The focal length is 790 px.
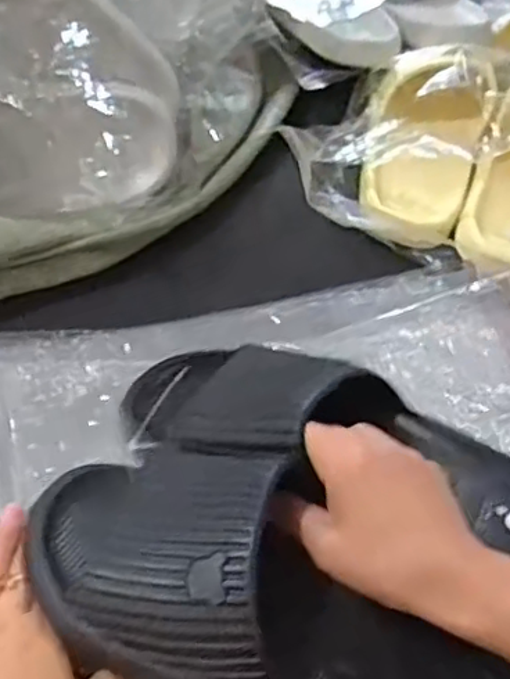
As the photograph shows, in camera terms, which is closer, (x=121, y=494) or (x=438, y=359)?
(x=121, y=494)

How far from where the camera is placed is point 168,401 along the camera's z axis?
0.481 meters

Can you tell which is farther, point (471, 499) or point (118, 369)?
point (118, 369)

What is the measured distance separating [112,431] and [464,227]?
0.324 meters

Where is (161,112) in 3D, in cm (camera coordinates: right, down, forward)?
(-7.0, -16.9, 59.8)

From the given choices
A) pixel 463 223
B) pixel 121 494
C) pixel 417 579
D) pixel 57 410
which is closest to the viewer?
pixel 417 579

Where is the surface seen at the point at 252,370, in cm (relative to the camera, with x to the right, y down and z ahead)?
(-0.1, 1.9, 48.5)

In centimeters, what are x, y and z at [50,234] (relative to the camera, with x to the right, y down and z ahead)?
(-13.8, -7.0, 54.0)

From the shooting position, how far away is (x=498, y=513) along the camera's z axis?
0.431m

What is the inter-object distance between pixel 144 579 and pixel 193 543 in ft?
0.090

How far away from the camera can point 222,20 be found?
26.06 inches

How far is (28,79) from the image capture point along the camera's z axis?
0.529 metres

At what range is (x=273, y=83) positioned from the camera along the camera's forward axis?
0.764m

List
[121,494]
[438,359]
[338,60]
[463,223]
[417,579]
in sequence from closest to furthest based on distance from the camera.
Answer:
1. [417,579]
2. [121,494]
3. [438,359]
4. [463,223]
5. [338,60]

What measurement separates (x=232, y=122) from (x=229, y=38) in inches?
2.67

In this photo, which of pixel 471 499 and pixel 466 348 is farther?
pixel 466 348

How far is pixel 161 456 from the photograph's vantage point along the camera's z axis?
1.410ft

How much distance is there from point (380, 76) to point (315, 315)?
251 millimetres

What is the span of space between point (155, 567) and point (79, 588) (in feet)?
0.130

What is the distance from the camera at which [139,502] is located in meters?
0.397

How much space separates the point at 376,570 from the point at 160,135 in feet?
1.245

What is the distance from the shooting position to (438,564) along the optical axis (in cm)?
34.4

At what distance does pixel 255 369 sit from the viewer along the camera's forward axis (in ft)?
1.592
